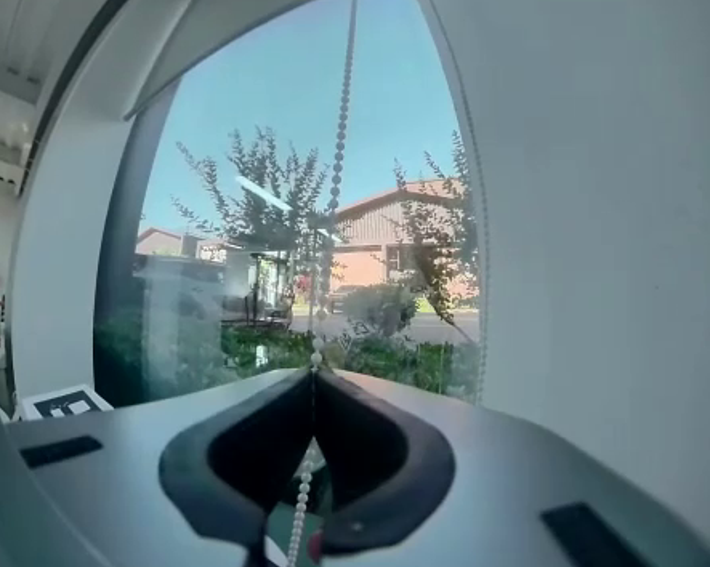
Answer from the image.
Q: In this picture, how far from the camera is point (427, 401)? No need to be exact.
A: 81 mm
Q: How far does the camera sit from point (138, 63)? No need to be exact.
A: 353 mm
Q: What's the spatial distance between point (246, 425) and point (306, 375)? No need to be exact.
A: 39 mm
Q: What's the distance to point (229, 404) from the camera position? No need to be exact.
A: 70 mm
Q: Point (183, 407) from point (427, 401), distance? No need to be exact.
A: 80 mm
Q: Could you estimate how far point (306, 375) is from the camera? No need to be exact.
A: 101 mm
Q: Give me the range from the camera to point (246, 425). No need to be exact.
A: 64 mm
Q: How far into the scene is point (467, 410), counting from the camera? No need to be exact.
A: 73 mm
